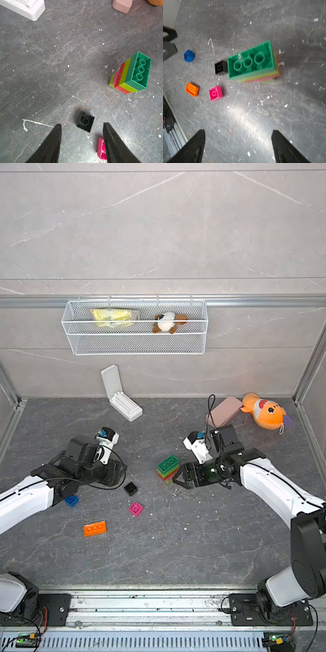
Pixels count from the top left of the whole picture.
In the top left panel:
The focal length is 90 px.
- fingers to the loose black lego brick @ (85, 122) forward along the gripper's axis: 7.4 centimetres
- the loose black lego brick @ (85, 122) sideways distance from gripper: 0.6 centimetres right
